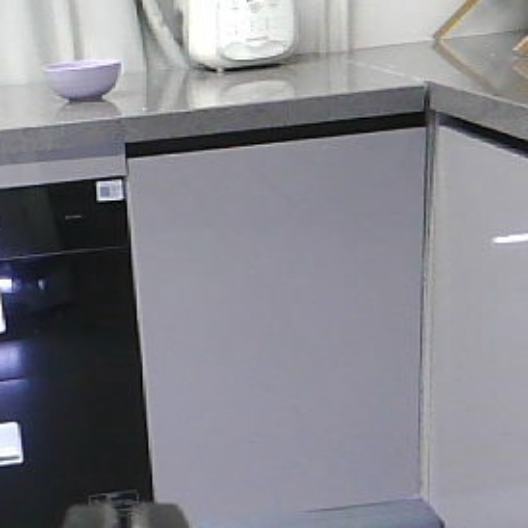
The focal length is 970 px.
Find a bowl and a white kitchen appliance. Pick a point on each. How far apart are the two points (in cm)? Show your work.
Bowl: at (85, 78), depth: about 158.4 cm
White kitchen appliance: at (239, 20), depth: about 179.7 cm
Offset across the image: about 32.1 cm
Depth offset = 179.7 - 158.4 = 21.3 cm
Distance = sqrt(offset across the image^2 + depth offset^2) = sqrt(32.1^2 + 21.3^2) = 38.5 cm
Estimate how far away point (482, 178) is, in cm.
129.9
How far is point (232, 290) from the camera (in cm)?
154.2
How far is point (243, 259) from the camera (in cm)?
152.4
